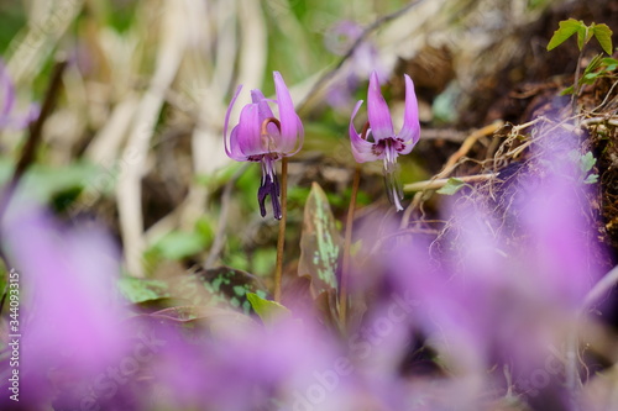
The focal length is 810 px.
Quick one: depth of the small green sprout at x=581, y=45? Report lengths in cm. Roughly 37.2 cm from the viewpoint.
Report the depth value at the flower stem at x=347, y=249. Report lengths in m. Estimated at 0.371 m.
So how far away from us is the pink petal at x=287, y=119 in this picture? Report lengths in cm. Looks like 34.0 cm.
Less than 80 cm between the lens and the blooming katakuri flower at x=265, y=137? yes
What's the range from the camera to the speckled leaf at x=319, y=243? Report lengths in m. Maybe 0.404 m.
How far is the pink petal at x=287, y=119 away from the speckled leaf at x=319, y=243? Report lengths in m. That's roughly 0.085 m.
